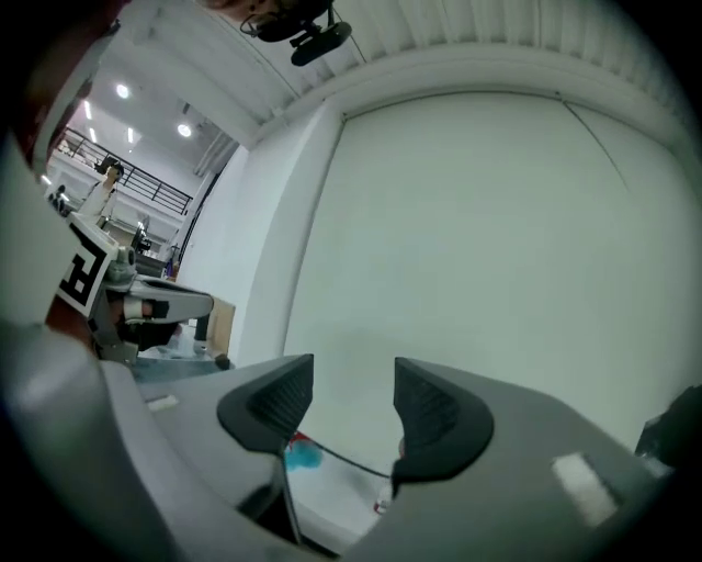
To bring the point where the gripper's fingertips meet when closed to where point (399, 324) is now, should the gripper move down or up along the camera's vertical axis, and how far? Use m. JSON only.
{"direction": "down", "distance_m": 0.099}

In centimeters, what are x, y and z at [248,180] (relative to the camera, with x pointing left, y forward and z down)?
(89.4, 115.0, -82.7)

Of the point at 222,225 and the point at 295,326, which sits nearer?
the point at 295,326

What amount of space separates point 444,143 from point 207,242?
192.2 cm

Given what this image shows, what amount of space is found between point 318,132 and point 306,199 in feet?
1.686

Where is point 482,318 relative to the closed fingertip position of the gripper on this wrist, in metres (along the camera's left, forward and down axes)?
(-0.382, 0.297, 0.068)

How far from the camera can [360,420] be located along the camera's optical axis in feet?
1.541

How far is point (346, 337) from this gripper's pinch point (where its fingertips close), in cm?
51.2

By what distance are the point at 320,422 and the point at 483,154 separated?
1.312m

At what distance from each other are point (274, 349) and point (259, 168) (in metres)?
1.383

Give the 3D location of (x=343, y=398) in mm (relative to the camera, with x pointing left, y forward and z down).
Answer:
(35, 522, 443)

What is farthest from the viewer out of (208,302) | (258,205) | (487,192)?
(258,205)

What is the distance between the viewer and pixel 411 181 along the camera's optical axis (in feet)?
2.085

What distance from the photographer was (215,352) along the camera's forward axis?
54.6cm

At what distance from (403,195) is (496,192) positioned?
1.209ft

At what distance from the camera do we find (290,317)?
2.448 ft

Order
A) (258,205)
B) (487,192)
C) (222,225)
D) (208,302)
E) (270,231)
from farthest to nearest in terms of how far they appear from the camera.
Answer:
(222,225) → (258,205) → (270,231) → (487,192) → (208,302)

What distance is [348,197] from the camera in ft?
2.568

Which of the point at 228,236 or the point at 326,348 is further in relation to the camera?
the point at 228,236

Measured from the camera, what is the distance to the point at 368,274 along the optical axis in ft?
2.030

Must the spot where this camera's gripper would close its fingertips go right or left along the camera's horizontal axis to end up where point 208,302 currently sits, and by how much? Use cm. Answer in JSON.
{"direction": "left", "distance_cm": 17.8}

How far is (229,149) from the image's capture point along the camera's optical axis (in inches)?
145.18

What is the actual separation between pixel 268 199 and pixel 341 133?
0.783 m

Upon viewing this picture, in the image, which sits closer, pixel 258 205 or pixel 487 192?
pixel 487 192

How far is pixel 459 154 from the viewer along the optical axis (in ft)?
1.833

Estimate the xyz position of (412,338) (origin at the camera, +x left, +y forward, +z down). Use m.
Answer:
(-0.186, 0.483, 0.191)

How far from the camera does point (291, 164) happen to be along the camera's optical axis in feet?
2.470
